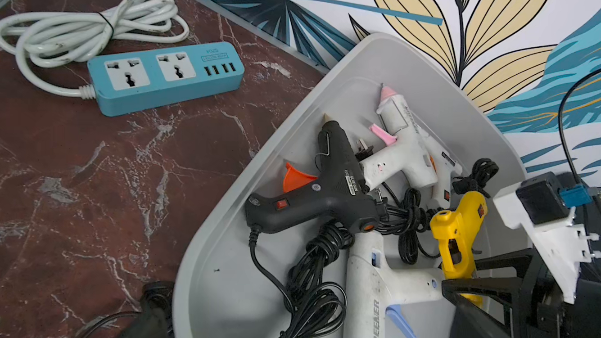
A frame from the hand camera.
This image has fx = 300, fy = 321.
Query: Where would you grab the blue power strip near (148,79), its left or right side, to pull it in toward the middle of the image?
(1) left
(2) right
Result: (2)
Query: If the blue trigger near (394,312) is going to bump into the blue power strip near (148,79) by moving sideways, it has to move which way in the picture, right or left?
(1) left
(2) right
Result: (1)
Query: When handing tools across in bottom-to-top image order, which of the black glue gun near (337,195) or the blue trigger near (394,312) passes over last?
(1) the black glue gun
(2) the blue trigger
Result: (1)
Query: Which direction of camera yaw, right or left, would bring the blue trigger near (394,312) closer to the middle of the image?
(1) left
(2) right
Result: (2)
